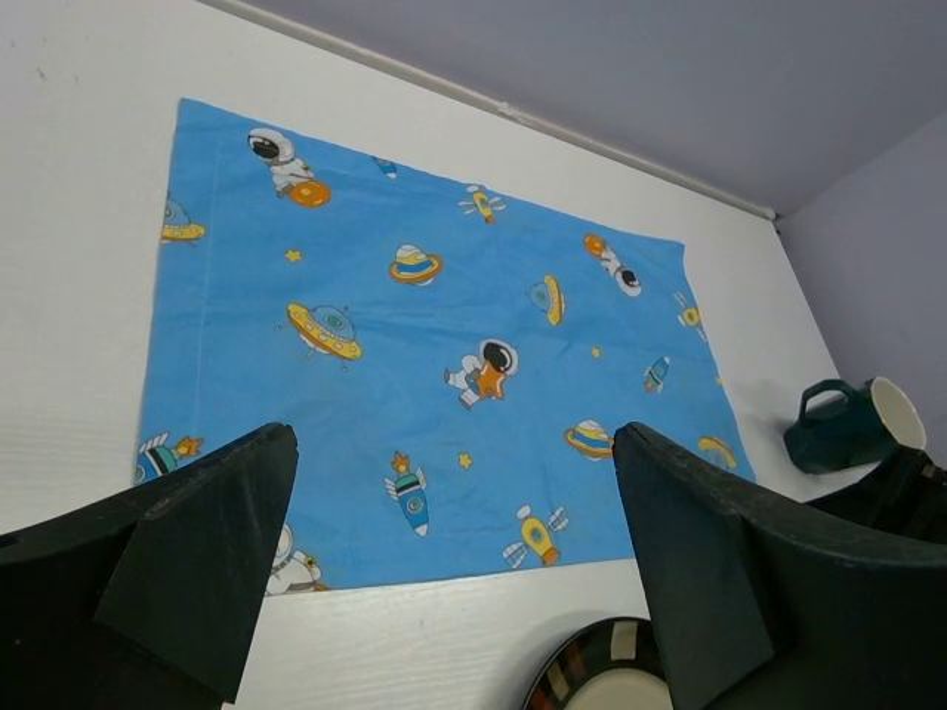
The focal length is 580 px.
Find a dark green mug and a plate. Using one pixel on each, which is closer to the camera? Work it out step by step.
Dark green mug: pixel (853, 429), depth: about 58.4 cm
Plate: pixel (607, 669), depth: about 39.6 cm
Depths: 39.6 < 58.4
Answer: plate
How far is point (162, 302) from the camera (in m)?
0.361
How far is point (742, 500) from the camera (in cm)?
8.8
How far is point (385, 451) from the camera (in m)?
0.393
